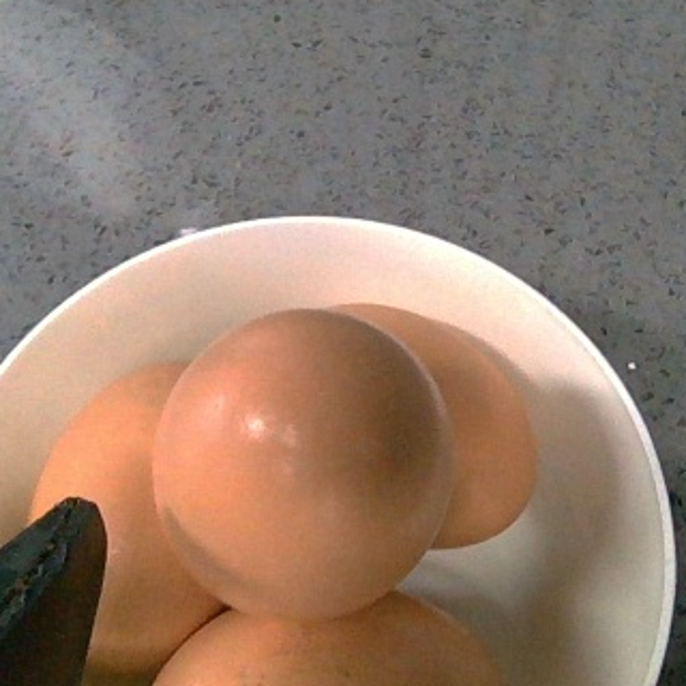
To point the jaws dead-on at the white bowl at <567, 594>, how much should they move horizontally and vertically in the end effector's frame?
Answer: 0.028 m right / 0.045 m down
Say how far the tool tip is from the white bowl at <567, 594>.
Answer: 0.062 m
